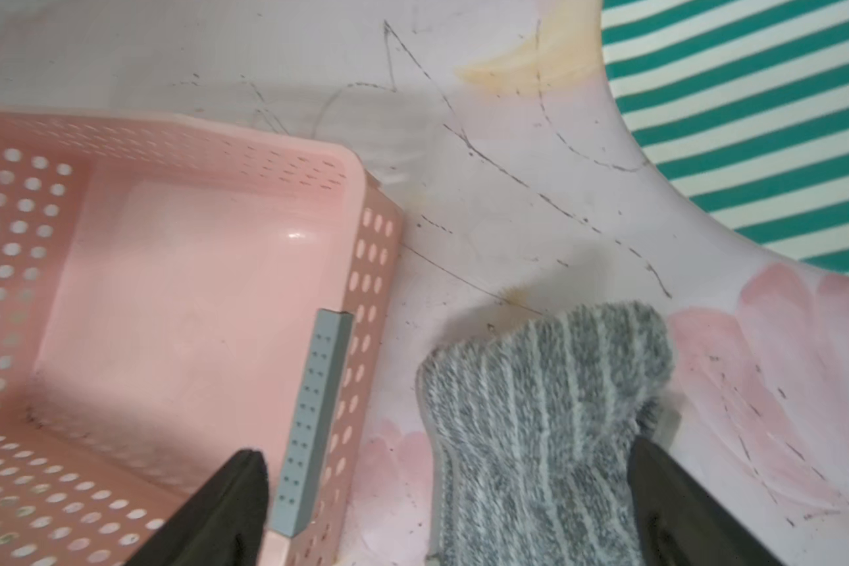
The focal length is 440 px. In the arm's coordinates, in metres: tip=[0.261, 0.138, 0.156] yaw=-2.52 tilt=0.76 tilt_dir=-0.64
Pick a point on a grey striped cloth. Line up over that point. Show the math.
Grey striped cloth: at (547, 414)
Spot straight below the gripper: (507, 411)
Error right in the picture ≈ 0.016 m
Error up in the picture ≈ -0.002 m
Picture right, in the arm's axes = (cos(yaw), sin(yaw)) = (cos(-2.52), sin(-2.52)) = (-0.813, -0.582)
Picture up, in the arm's axes = (-sin(yaw), cos(yaw)) = (0.582, -0.813)
Move = error right × picture right + error up × picture up = 0.016 × (-0.813, -0.582) + (-0.002) × (0.582, -0.813) = (-0.014, -0.008) m
Goal = tip + move = (0.261, 0.138) + (-0.014, -0.008) = (0.247, 0.130) m
Distance to move = √((-0.014)² + (-0.008)²) = 0.016 m
Lined up before moving (within 0.02 m)? 0.016 < 0.02, so yes
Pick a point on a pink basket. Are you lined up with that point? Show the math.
Pink basket: at (225, 134)
Spot straight below the gripper: (507, 411)
Error right in the picture ≈ -0.127 m
Error up in the picture ≈ 0.116 m
Picture right, in the arm's axes = (cos(yaw), sin(yaw)) = (cos(-2.52), sin(-2.52)) = (-0.813, -0.582)
Picture up, in the arm's axes = (-sin(yaw), cos(yaw)) = (0.582, -0.813)
Move = error right × picture right + error up × picture up = -0.127 × (-0.813, -0.582) + 0.116 × (0.582, -0.813) = (0.171, -0.020) m
Goal = tip + move = (0.261, 0.138) + (0.171, -0.020) = (0.432, 0.118) m
Distance to move = √(0.171² + (-0.020)²) = 0.172 m
Lined up (within 0.02 m)? 0.172 ≥ 0.02, so no
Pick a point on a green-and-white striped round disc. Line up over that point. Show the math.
Green-and-white striped round disc: at (840, 58)
Spot straight below the gripper: (507, 411)
Error right in the picture ≈ 0.163 m
Error up in the picture ≈ 0.154 m
Picture right, in the arm's axes = (cos(yaw), sin(yaw)) = (cos(-2.52), sin(-2.52)) = (-0.813, -0.582)
Picture up, in the arm's axes = (-sin(yaw), cos(yaw)) = (0.582, -0.813)
Move = error right × picture right + error up × picture up = 0.163 × (-0.813, -0.582) + 0.154 × (0.582, -0.813) = (-0.043, -0.220) m
Goal = tip + move = (0.261, 0.138) + (-0.043, -0.220) = (0.218, -0.082) m
Distance to move = √((-0.043)² + (-0.220)²) = 0.224 m
Lined up before moving (within 0.02 m)? 0.224 ≥ 0.02, so no
